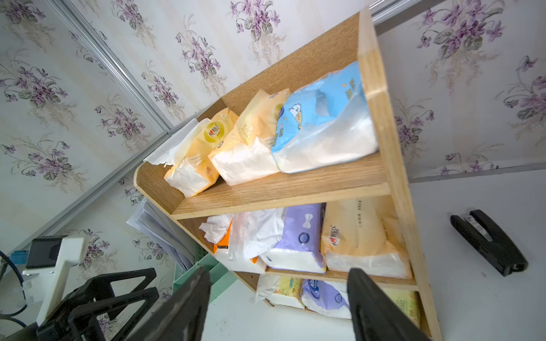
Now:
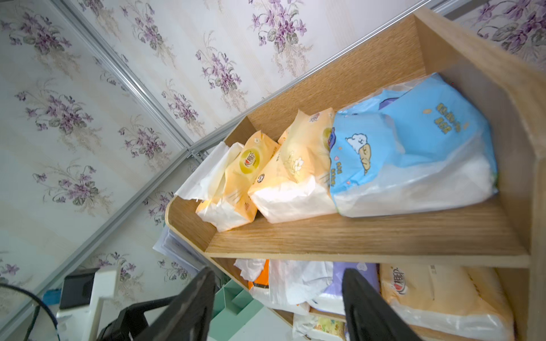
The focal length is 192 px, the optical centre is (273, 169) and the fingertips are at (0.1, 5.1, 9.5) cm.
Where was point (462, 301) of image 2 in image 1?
[375, 244]
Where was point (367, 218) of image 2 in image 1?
[300, 173]
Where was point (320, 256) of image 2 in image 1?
[261, 204]
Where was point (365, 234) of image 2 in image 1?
[296, 184]
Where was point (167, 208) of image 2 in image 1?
[136, 172]
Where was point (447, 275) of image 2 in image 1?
[368, 227]
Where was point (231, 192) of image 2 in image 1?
[193, 155]
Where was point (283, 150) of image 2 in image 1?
[240, 120]
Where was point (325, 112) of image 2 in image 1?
[282, 92]
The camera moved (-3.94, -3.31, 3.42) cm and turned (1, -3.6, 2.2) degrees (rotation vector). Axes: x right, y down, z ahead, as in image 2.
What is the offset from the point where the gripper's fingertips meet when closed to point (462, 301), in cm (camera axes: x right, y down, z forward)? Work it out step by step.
In image 1: (375, 244)
Lens distortion: small
Without the rotation = (375, 244) rotated by (-1, 3.6, -2.2) degrees = (395, 246)
Parallax in x = 395 - 462 = -67 px
Pixels from centre = 395 - 273 = 122 px
Depth = (focal length · move right - pixels from centre · move ahead) / parallax = (192 · (-3.94) - 122 · 3.42) / (-67) = (-756.48 - 417.24) / (-67) = -1173.72 / (-67) = 17.5 cm
Right of the camera ≈ 17.3 cm
Down from the camera ≈ 11.3 cm
Offset = (right, down, depth) - fingertips = (17.3, 11.3, 17.5) - (0.1, 5.1, 9.5) = (17.2, 6.2, 8.0) cm
Between the fingers? no
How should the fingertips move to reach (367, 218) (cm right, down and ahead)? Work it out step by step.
In image 1: (300, 173)
Lens distortion: small
Without the rotation = (300, 173) rotated by (-1, 3.6, -2.2) degrees = (313, 175)
Parallax in x = 313 - 367 = -54 px
Pixels from centre = 313 - 273 = 40 px
Depth = (focal length · move right - pixels from centre · move ahead) / parallax = (192 · (-3.94) - 40 · 3.42) / (-54) = (-756.48 - 136.8) / (-54) = -893.28 / (-54) = 16.5 cm
Right of the camera ≈ 8.1 cm
Down from the camera ≈ 3.9 cm
Offset = (right, down, depth) - fingertips = (8.1, 3.9, 16.5) - (0.1, 5.1, 9.5) = (8.0, -1.2, 7.0) cm
Between the fingers? no
